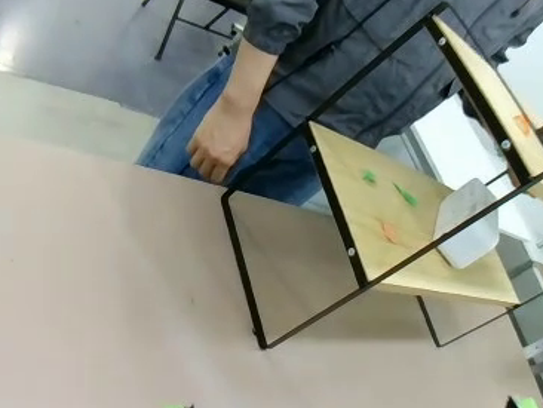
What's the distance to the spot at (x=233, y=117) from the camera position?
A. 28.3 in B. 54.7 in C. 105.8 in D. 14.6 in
A.
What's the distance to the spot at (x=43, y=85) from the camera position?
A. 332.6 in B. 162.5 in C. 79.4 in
C.
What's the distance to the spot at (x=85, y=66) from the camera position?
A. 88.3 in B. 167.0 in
A.
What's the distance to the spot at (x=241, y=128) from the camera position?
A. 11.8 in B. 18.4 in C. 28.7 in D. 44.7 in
C.
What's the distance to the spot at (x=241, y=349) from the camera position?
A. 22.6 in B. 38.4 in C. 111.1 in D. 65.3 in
A.
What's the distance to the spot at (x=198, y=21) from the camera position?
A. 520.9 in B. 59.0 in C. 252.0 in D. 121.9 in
D.
